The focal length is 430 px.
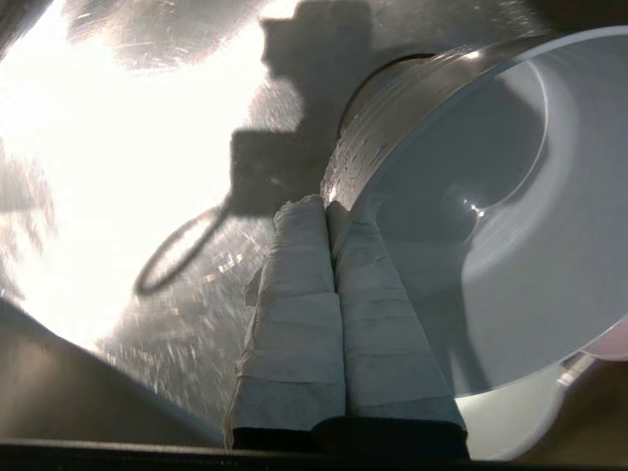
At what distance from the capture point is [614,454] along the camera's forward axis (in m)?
0.32

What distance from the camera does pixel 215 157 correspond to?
288mm

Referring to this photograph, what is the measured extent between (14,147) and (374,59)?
242 millimetres

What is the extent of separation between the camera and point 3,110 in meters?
0.26

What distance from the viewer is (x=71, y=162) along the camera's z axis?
27.0 cm

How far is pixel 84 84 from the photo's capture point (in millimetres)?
265

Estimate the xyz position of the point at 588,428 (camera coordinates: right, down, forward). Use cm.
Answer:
(21.3, 15.0, 34.2)

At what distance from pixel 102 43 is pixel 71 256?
14.2cm

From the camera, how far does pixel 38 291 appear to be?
0.28m

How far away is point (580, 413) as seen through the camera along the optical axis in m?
0.35

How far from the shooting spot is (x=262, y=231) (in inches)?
11.97

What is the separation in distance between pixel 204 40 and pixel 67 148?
0.11 metres

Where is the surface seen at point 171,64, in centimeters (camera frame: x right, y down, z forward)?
(-9.4, -11.2, 27.1)

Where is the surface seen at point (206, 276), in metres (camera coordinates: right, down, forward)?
(-0.078, 0.030, 0.302)

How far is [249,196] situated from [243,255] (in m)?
0.04

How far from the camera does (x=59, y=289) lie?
11.05 inches

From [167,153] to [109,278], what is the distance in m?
0.10

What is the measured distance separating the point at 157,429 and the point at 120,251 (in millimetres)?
130
